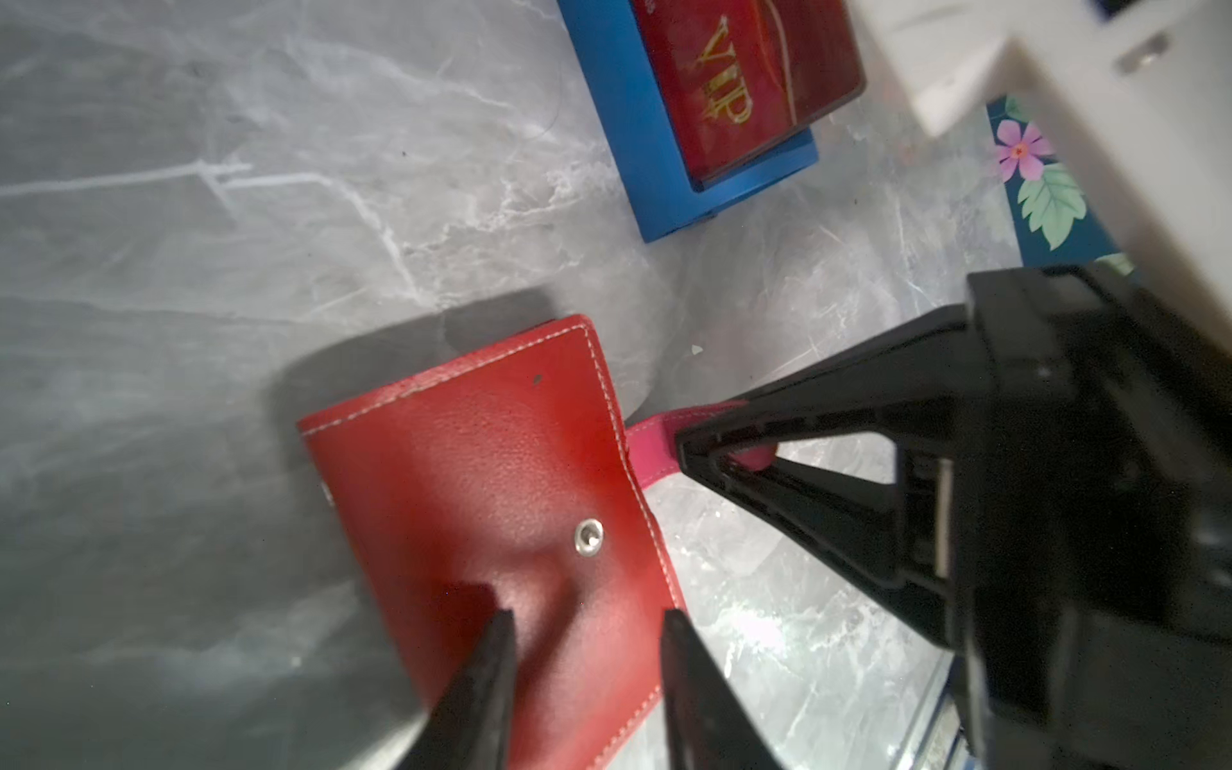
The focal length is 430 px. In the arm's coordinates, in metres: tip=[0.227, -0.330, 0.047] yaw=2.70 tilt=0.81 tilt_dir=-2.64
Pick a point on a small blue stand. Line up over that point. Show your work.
Small blue stand: at (622, 119)
Going straight down, the gripper lands at: (556, 616)
Gap right in the picture ≈ 0.026 m
Gap up in the picture ≈ 0.143 m
Picture right, in the arm's axes = (cos(yaw), sin(yaw)) = (cos(2.70), sin(2.70)) = (-0.904, 0.427)
Picture up, in the arm's axes = (-sin(yaw), cos(yaw)) = (-0.427, -0.904)
Move = gap right × picture right + gap up × picture up = 0.026 × (-0.904, 0.427) + 0.143 × (-0.427, -0.904) = (-0.085, -0.118) m
Target = tip + move = (0.227, -0.330) + (-0.085, -0.118) = (0.142, -0.448) m
Length of the move = √((-0.085)² + (-0.118)²) = 0.145 m
Lined up already (within 0.02 m)? 0.145 ≥ 0.02, so no
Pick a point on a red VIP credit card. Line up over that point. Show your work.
Red VIP credit card: at (754, 65)
Going straight down, the gripper lands at: (556, 616)
Gap right in the picture ≈ 0.054 m
Gap up in the picture ≈ 0.150 m
Picture right, in the arm's axes = (cos(yaw), sin(yaw)) = (cos(2.70), sin(2.70)) = (-0.904, 0.427)
Picture up, in the arm's axes = (-sin(yaw), cos(yaw)) = (-0.427, -0.904)
Move = gap right × picture right + gap up × picture up = 0.054 × (-0.904, 0.427) + 0.150 × (-0.427, -0.904) = (-0.113, -0.113) m
Target = tip + move = (0.227, -0.330) + (-0.113, -0.113) = (0.114, -0.443) m
Length of the move = √((-0.113)² + (-0.113)²) = 0.160 m
Lined up already (within 0.02 m)? 0.160 ≥ 0.02, so no
